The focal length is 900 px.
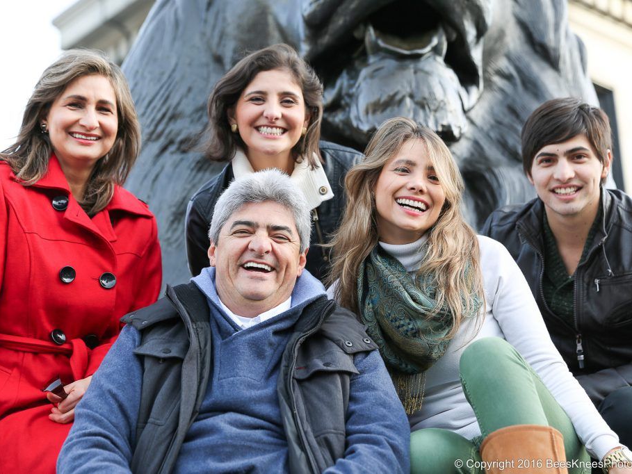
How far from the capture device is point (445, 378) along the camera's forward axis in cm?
250

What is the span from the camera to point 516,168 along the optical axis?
421cm

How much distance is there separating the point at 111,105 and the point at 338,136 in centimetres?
140

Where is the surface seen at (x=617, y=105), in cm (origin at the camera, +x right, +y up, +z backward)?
(221, 96, -660)

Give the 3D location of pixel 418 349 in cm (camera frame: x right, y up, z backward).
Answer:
(27, -30, -240)

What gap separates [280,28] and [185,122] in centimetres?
62

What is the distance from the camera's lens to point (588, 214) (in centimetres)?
291

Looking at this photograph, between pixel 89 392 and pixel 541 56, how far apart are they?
291 centimetres

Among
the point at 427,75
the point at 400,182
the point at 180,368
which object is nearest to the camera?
the point at 180,368

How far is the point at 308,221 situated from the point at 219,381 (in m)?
0.55

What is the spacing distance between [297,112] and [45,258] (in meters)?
1.03

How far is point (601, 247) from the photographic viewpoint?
282cm

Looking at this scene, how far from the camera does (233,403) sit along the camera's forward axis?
7.20ft

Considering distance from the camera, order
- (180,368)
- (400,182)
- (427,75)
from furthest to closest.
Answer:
(427,75)
(400,182)
(180,368)

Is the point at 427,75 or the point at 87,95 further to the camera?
the point at 427,75

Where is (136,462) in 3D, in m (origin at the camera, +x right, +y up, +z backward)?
(-0.42, -0.53, -2.12)

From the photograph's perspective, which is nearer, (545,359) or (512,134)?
(545,359)

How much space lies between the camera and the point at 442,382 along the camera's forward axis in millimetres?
2498

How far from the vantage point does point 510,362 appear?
2107 mm

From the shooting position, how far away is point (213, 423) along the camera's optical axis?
7.08 ft

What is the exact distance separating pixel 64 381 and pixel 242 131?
1.09m

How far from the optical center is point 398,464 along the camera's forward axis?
2109 millimetres

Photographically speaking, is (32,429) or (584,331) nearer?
(32,429)
